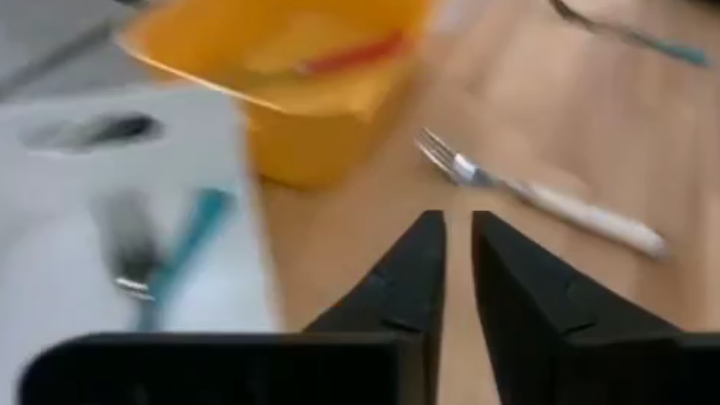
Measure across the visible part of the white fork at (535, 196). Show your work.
True span ≈ 17.4 cm
Edges: (419, 146), (665, 253)
Span in pixels = √((665 − 419)² + (253 − 146)²) = 268 px
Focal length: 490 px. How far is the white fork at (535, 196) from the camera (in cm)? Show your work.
Distance from the camera = focal length × true span / span in pixels = 490 × 17.4 / 268 = 31.8 cm
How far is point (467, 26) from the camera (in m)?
0.469
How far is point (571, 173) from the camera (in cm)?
34.7
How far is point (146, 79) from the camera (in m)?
0.275
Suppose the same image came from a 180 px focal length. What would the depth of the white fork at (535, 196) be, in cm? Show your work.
Distance from the camera = focal length × true span / span in pixels = 180 × 17.4 / 268 = 11.7 cm
